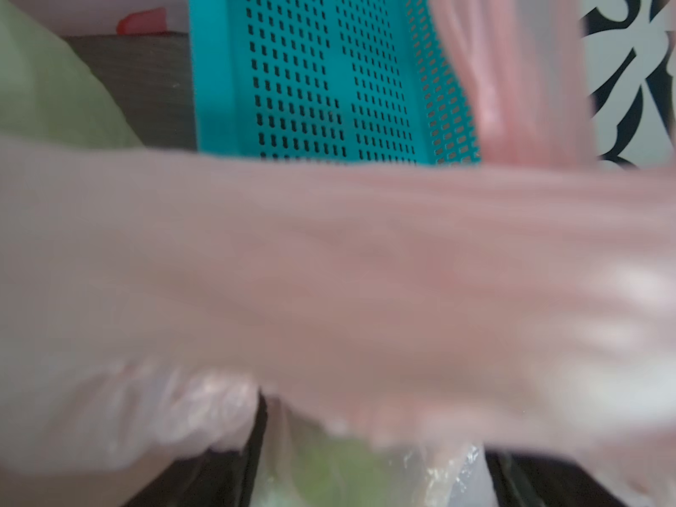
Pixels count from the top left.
Depth order question: does the spot at pixel (595, 55) come after the spot at pixel (123, 21) going away from the camera? Answer yes or no. Yes.
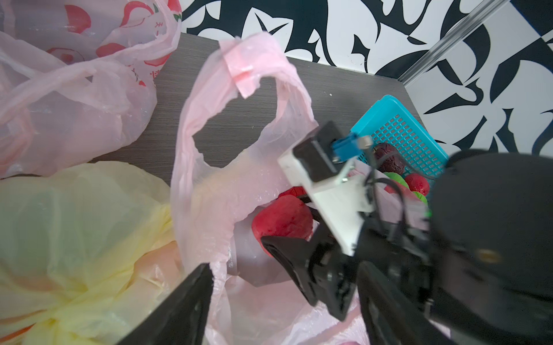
Depth order question: does the spot at pixel (438, 324) come after the round red apple at pixel (281, 218) going away from the camera? Answer yes or no. No.
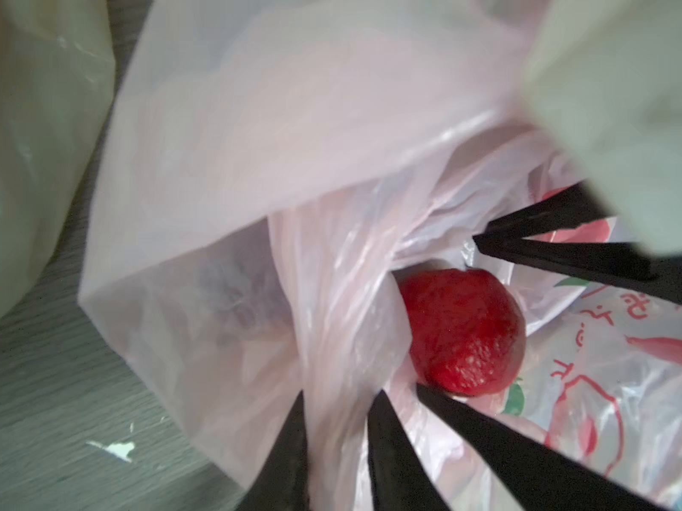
Depth order question: does the spot at pixel (297, 476) come after the red apple at pixel (460, 328) going away from the camera? Answer yes or no. No.
